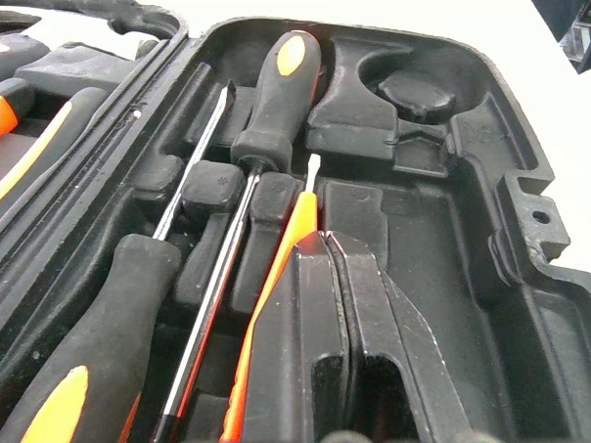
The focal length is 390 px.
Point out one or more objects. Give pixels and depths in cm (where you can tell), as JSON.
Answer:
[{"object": "small orange screwdriver", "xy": [271, 283]}, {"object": "case", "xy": [530, 313], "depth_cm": 9.9}, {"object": "screwdrivers", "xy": [274, 97], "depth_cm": 15.0}]

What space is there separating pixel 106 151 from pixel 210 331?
72 mm

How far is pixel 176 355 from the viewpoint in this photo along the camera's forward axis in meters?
0.100

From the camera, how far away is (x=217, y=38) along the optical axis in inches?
7.61

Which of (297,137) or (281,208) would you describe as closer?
(281,208)

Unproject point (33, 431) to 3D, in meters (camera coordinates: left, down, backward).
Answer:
(0.050, 0.040, -0.072)

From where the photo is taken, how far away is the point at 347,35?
7.82 inches

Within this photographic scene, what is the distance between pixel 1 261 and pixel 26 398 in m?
0.037

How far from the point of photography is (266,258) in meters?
0.110

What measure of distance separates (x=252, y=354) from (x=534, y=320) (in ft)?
0.237

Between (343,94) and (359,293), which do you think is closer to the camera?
(359,293)

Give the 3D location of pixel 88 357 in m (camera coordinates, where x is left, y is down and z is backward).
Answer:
(0.046, 0.030, -0.084)

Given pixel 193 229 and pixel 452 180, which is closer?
pixel 193 229

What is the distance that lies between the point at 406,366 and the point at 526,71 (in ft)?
0.792

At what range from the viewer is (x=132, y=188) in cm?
12.4

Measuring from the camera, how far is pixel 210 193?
12.2 centimetres

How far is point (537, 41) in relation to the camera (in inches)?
10.53

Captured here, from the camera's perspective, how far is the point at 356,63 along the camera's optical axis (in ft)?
0.602
